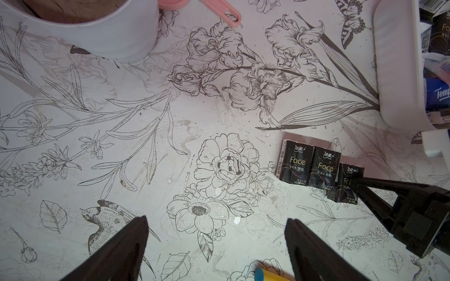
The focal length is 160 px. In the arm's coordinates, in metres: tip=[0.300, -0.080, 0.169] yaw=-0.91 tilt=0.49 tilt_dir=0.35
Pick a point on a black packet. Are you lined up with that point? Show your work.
Black packet: pixel (325, 158)
Where the gripper would land: (203, 171)
Gap right in the picture ≈ 0.195 m
Gap up in the picture ≈ 0.019 m
Picture right, in the arm's axes = (cos(yaw), sin(yaw)) = (cos(-0.91), sin(-0.91)) = (0.614, -0.790)
Picture up, in the arm's axes = (-sin(yaw), cos(yaw)) = (0.790, 0.614)
Move = gap right · picture right + gap up · picture up = 0.195 · (0.614, -0.790) + 0.019 · (0.790, 0.614) = (0.135, -0.142) m
Target = tip + move = (0.300, -0.080) + (0.135, -0.142) = (0.435, -0.222) m
Distance to move = √(0.135² + (-0.142)²) = 0.196 m
Lined up (within 0.02 m)? 0.196 ≥ 0.02, so no
